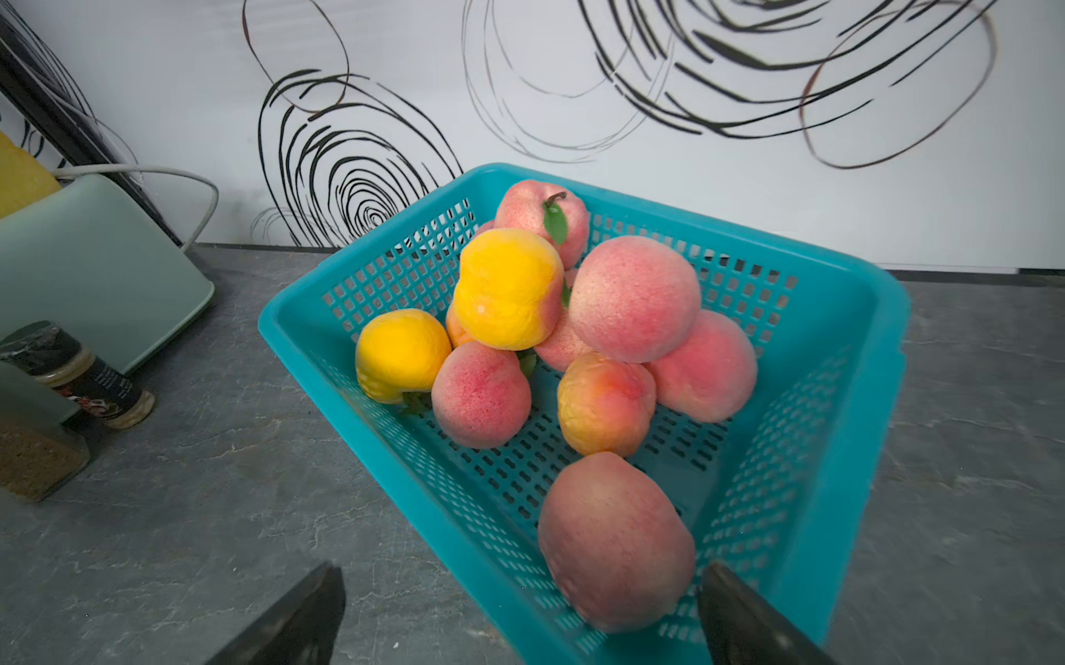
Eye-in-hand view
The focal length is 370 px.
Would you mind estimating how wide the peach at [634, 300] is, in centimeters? 6.9 cm
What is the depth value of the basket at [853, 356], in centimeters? 19.1 cm
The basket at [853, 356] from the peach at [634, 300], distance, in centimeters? 11.5 cm
